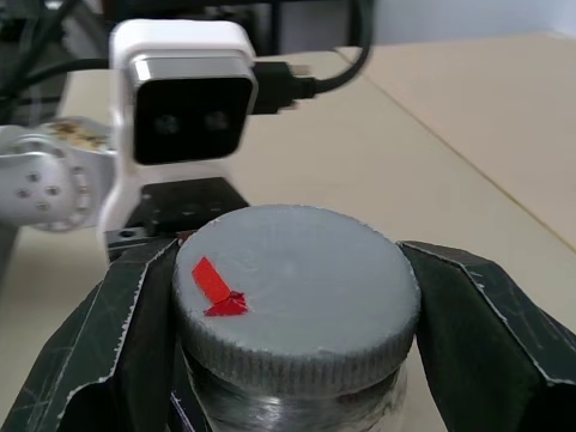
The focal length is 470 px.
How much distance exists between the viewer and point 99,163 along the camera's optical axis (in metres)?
0.24

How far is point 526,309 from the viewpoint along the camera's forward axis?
71 millimetres

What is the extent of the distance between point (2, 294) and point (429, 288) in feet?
0.93

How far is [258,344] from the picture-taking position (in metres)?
0.07

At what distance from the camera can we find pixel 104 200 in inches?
9.88

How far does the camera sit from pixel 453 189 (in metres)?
0.40

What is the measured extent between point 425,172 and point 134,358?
15.25 inches

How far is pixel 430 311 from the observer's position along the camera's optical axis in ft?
0.29

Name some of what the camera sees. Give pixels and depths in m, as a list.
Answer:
- lid (295, 290): 0.086 m

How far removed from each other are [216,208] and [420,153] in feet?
1.03

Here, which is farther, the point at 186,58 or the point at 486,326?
the point at 186,58

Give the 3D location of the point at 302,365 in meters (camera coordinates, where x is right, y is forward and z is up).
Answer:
(0.002, 0.077, -0.024)

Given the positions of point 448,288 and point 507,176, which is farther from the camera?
point 507,176

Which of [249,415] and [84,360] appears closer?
[84,360]

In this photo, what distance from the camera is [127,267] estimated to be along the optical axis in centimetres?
7.9

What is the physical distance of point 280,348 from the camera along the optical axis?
7.6 cm

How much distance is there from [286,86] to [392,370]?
124mm

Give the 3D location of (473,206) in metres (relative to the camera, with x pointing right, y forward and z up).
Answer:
(0.143, 0.379, 0.007)
